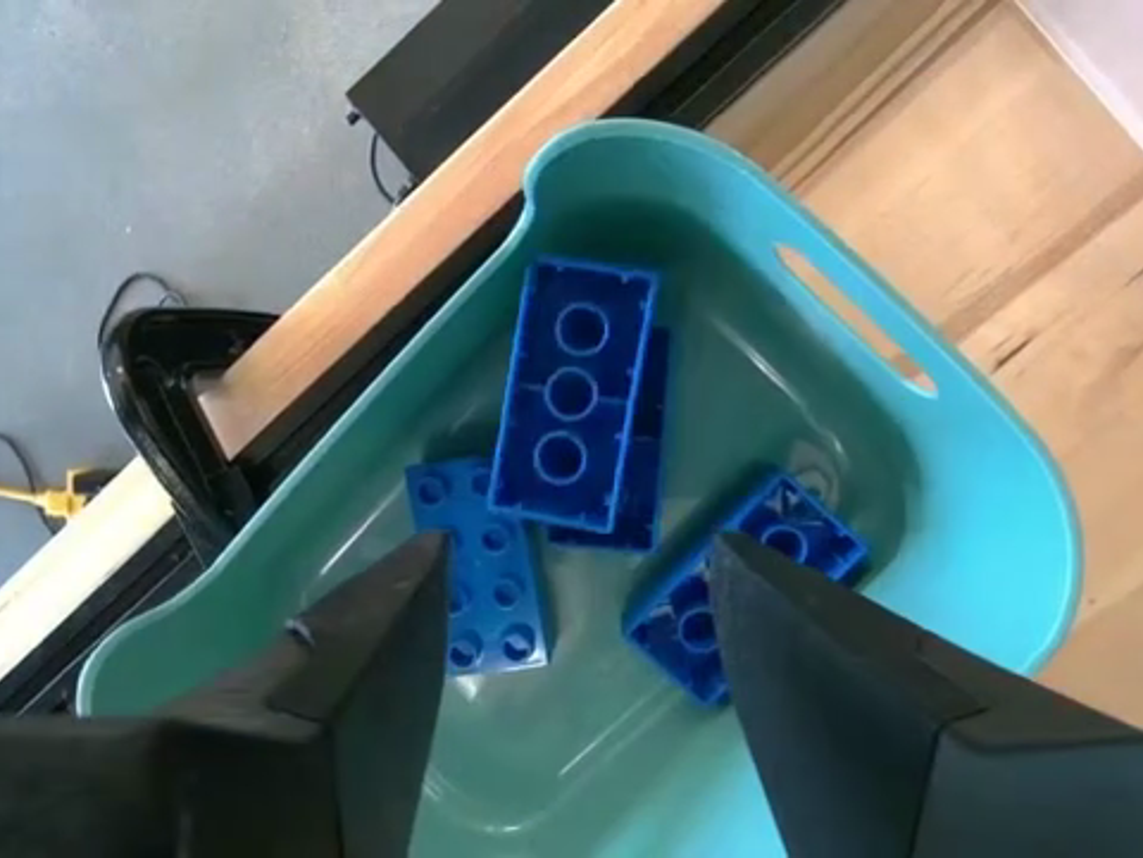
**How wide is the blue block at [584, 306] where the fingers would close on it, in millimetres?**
I'd say 31 millimetres.

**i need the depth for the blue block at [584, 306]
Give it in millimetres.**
186 millimetres.

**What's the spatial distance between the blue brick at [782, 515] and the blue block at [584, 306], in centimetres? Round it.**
Straight line: 8 centimetres.

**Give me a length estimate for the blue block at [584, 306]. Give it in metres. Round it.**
It's 0.06 metres long.

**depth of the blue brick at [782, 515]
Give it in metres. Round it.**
I'd say 0.22 metres.

